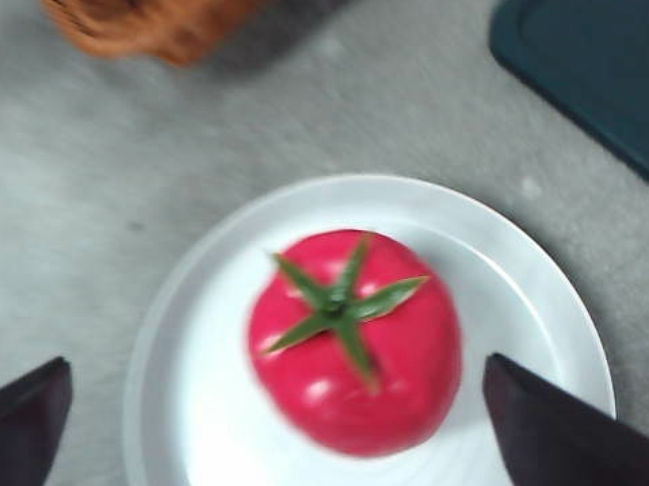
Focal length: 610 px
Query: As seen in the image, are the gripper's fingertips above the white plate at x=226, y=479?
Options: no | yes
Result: yes
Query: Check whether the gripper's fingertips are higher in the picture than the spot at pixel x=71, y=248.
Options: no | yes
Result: no
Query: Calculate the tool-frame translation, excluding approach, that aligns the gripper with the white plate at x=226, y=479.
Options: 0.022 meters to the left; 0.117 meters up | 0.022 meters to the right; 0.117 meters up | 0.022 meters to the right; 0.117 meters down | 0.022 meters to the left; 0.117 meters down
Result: 0.022 meters to the left; 0.117 meters down
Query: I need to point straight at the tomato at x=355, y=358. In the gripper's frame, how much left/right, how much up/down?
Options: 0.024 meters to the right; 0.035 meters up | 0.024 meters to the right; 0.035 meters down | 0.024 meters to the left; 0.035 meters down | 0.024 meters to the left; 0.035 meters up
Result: 0.024 meters to the right; 0.035 meters down
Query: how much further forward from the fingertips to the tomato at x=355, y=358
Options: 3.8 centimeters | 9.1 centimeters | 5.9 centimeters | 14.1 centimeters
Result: 5.9 centimeters
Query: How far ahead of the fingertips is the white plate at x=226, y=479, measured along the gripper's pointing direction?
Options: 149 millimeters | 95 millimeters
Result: 95 millimeters
